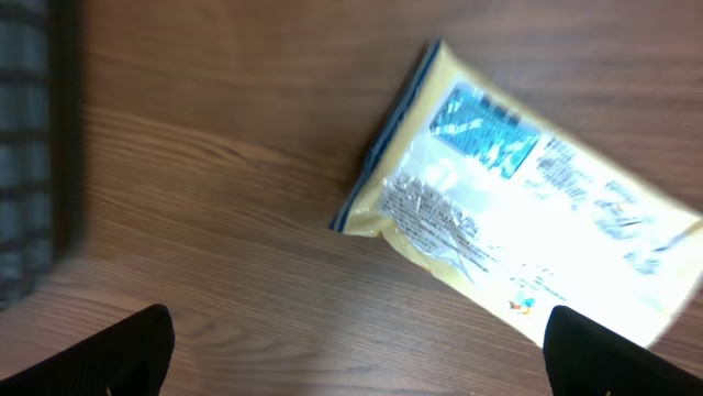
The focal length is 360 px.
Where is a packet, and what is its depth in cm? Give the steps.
Position in the image: (503, 207)
Opposite edges: (482, 306), (577, 141)
Apparent size = √((577 - 482)² + (306 - 141)²) = 190 px
Actual size ≈ 12.2 cm
Depth = focal length · actual size / apparent size = 360 · 12.2 / 190 = 23.1 cm
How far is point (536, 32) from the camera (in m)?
0.224
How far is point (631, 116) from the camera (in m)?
0.226
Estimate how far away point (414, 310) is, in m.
0.280
